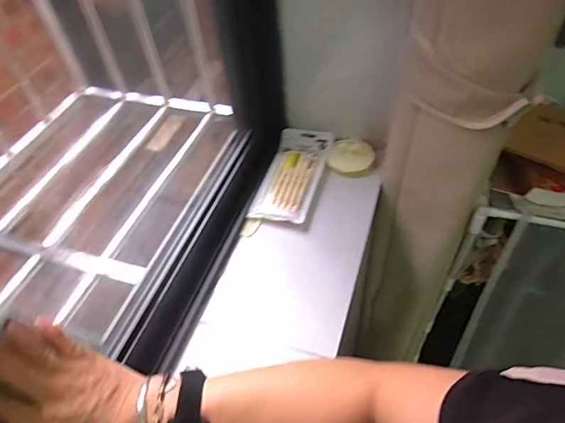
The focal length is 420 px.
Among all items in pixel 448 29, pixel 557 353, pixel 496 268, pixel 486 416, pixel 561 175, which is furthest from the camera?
pixel 557 353

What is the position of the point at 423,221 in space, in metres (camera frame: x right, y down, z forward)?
(0.217, 0.015, 0.646)

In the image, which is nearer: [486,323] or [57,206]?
[486,323]

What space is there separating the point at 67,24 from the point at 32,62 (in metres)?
0.94

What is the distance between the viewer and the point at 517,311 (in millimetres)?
738

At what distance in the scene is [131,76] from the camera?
929mm

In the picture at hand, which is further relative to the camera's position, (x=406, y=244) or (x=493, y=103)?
(x=406, y=244)

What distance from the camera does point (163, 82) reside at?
0.89m

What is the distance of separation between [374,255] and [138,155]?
523mm

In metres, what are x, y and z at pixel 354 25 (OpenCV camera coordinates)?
(0.114, -0.297, 0.667)

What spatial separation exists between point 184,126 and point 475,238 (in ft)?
1.98

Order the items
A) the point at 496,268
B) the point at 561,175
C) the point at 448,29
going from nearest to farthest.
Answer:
the point at 448,29
the point at 561,175
the point at 496,268

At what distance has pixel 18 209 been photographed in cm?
76.0

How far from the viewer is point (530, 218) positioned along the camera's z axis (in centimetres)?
57.4

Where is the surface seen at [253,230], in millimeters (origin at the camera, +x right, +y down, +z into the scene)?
(-45, 29, 640)

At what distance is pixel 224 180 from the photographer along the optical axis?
0.64 metres

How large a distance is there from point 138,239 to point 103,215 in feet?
0.42

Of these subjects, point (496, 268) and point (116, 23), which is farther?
point (116, 23)

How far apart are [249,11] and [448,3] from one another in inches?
10.49

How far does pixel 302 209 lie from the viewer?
63.6 centimetres

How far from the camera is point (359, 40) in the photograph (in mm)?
677

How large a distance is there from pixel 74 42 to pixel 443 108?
78.6 centimetres

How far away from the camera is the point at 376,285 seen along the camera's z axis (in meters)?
0.86
